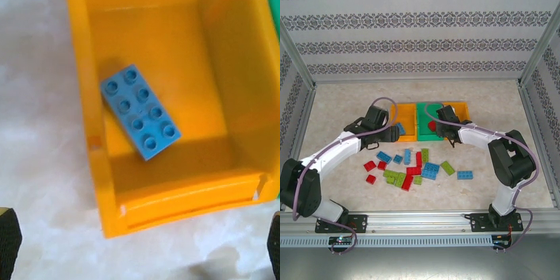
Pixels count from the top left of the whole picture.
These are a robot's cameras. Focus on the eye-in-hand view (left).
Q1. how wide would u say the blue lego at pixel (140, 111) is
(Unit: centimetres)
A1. 3.2 centimeters.

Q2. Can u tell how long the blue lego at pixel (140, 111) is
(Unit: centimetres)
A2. 6.3 centimeters.

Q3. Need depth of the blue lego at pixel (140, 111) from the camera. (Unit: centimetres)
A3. 21.9 centimeters.

